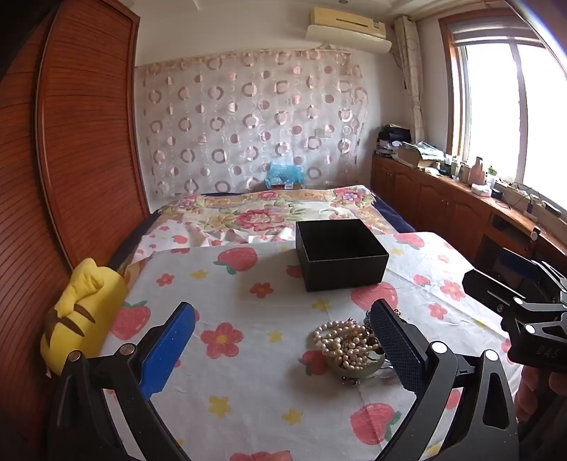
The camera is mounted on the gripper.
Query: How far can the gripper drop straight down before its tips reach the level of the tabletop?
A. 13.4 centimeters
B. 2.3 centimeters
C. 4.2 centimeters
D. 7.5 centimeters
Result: A.
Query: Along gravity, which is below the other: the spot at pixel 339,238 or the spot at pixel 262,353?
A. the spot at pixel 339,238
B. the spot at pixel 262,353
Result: B.
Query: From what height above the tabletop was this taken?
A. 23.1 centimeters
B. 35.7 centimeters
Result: A.
